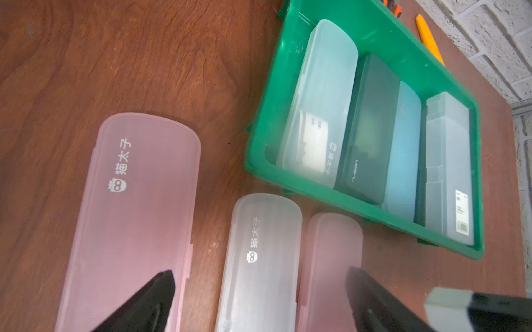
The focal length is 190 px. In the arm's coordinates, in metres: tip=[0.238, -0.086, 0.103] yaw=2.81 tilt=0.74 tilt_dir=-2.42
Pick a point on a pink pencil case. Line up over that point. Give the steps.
Pink pencil case: pixel (132, 238)
Where the gripper would land: (222, 241)
Gap right in the picture ≈ -0.071 m
Gap up in the picture ≈ 0.010 m
Picture right, in the arm's axes = (cos(yaw), sin(yaw)) = (cos(2.81), sin(2.81)) = (-0.946, 0.326)
Picture up, in the arm's axes = (-sin(yaw), cos(yaw)) = (-0.326, -0.946)
Move = gap right * picture right + gap up * picture up = -0.071 * (-0.946, 0.326) + 0.010 * (-0.326, -0.946) = (0.064, -0.033) m
Target = tip + move = (0.238, -0.086) + (0.064, -0.033) = (0.302, -0.119) m
Distance to move = sqrt(0.064^2 + (-0.033)^2) = 0.072 m
Lined up before the move (within 0.02 m)? 0.072 >= 0.02, so no
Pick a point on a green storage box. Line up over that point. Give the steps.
Green storage box: pixel (379, 35)
Where the gripper would land: (222, 241)
Gap right in the picture ≈ 0.196 m
Gap up in the picture ≈ 0.246 m
Picture right, in the arm's axes = (cos(yaw), sin(yaw)) = (cos(2.81), sin(2.81)) = (-0.946, 0.326)
Picture up, in the arm's axes = (-sin(yaw), cos(yaw)) = (-0.326, -0.946)
Move = gap right * picture right + gap up * picture up = 0.196 * (-0.946, 0.326) + 0.246 * (-0.326, -0.946) = (-0.266, -0.169) m
Target = tip + move = (0.238, -0.086) + (-0.266, -0.169) = (-0.028, -0.255) m
Distance to move = sqrt((-0.266)^2 + (-0.169)^2) = 0.315 m
Lined up before the move (within 0.02 m)? 0.315 >= 0.02, so no
